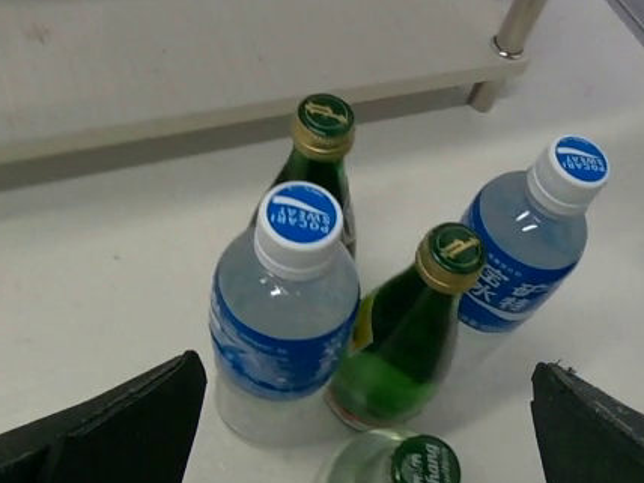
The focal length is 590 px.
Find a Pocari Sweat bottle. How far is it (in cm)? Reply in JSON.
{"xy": [286, 291], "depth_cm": 22.6}
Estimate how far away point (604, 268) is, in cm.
50.3
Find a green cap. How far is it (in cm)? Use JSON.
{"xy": [426, 471], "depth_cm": 21.4}
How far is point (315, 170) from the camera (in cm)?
27.4
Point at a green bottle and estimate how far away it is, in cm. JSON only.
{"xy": [396, 360], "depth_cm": 29.5}
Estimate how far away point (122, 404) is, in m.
0.109
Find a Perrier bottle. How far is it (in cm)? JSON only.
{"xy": [322, 125], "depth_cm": 25.4}
